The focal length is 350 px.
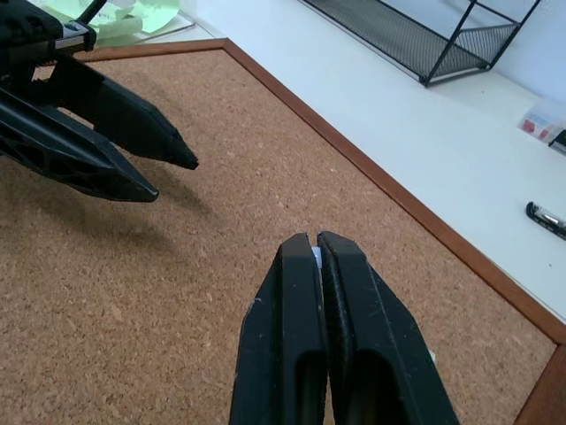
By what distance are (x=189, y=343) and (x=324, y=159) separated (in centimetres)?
16.6

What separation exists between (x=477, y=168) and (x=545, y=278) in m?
0.122

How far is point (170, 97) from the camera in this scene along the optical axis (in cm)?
27.0

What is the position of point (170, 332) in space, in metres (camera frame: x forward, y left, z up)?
(0.152, 0.048, -0.052)

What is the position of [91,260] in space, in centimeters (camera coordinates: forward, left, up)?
(16.5, 8.9, -2.3)

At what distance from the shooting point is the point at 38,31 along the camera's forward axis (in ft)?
0.486

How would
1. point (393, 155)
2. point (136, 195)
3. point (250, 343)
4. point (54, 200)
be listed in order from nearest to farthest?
point (250, 343), point (136, 195), point (54, 200), point (393, 155)

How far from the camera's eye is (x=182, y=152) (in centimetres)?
18.9

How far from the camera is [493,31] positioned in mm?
507

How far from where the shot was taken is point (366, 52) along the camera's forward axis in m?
0.467

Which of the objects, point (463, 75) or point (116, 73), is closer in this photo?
point (116, 73)

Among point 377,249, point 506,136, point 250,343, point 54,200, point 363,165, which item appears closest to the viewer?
point 250,343

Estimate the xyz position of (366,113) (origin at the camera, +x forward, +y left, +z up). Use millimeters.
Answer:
(352, -89, 100)

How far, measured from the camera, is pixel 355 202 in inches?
9.43

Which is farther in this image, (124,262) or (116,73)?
(116,73)

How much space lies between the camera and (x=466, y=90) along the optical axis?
0.462 m

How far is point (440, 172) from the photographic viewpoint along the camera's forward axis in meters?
0.314

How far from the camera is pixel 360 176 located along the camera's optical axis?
26.0cm

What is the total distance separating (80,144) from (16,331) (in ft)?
0.260

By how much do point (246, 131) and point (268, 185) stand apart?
5.8cm

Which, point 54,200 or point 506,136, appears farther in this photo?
point 506,136

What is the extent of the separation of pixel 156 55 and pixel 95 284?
0.234 meters

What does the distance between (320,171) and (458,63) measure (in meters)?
0.372
